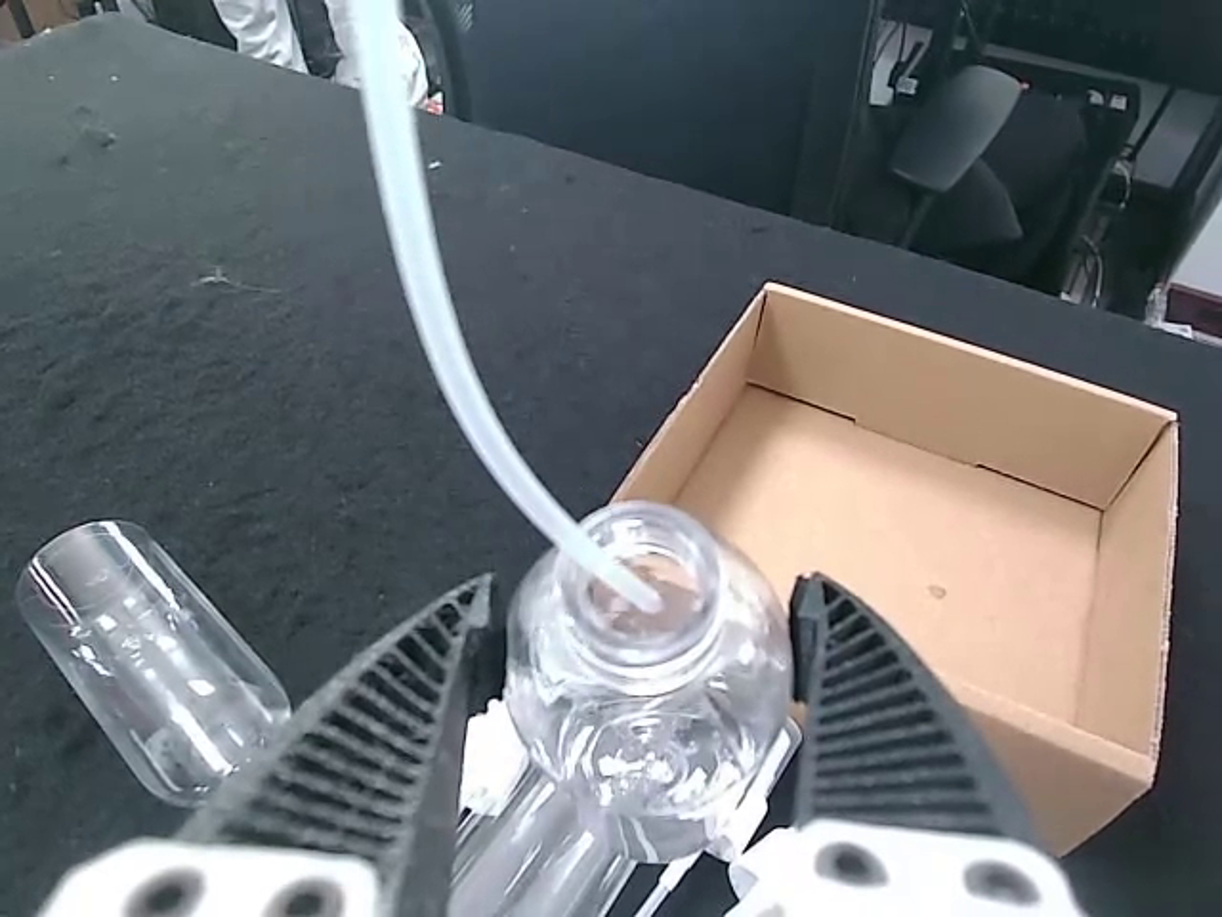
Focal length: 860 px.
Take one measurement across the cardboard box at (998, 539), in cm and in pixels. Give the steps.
Actual size ≈ 18.7 cm
Endpoints: (736, 327), (1164, 673)
Apparent size = √((1164 − 736)² + (673 − 327)²) = 550 px
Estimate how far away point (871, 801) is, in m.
0.088
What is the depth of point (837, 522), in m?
0.338
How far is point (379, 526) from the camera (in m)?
0.328
